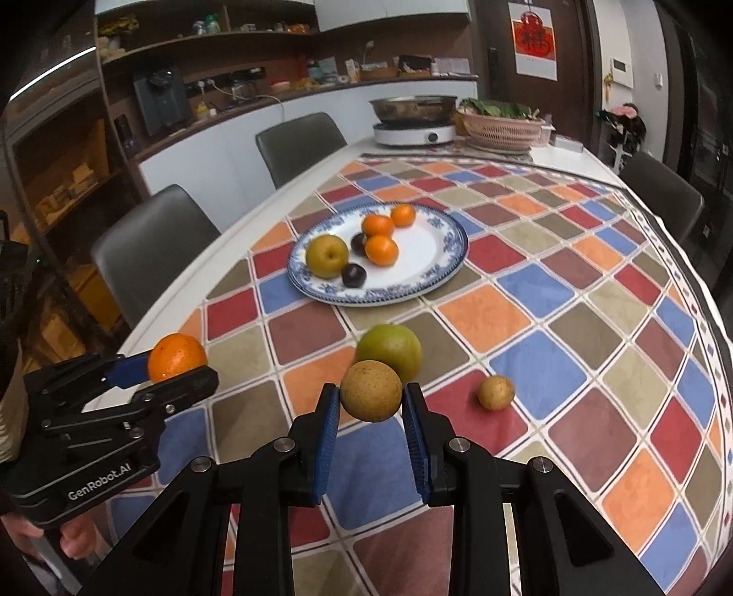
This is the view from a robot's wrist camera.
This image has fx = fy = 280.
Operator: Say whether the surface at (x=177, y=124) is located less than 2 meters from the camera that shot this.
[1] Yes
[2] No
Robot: 1
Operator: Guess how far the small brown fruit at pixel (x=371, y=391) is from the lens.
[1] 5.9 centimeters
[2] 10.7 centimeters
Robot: 2
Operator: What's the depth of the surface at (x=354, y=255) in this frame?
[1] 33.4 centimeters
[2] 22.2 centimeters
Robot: 1
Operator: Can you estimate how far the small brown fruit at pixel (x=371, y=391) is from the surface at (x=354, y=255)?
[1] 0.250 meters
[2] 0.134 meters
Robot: 1
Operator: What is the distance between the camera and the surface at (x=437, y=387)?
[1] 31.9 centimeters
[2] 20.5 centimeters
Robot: 2
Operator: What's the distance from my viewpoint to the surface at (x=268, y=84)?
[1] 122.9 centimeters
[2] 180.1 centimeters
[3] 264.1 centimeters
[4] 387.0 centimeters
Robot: 1
